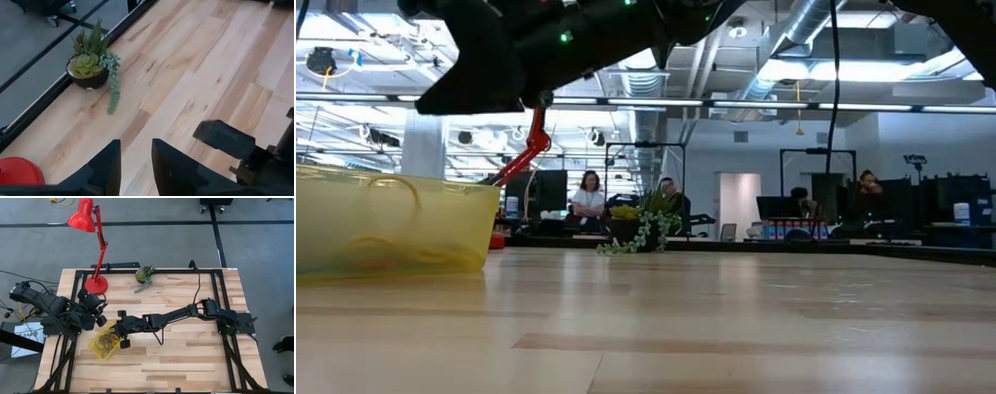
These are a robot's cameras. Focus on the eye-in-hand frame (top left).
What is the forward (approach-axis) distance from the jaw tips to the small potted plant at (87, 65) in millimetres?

about 341 millimetres

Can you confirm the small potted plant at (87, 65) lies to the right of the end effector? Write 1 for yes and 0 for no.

0

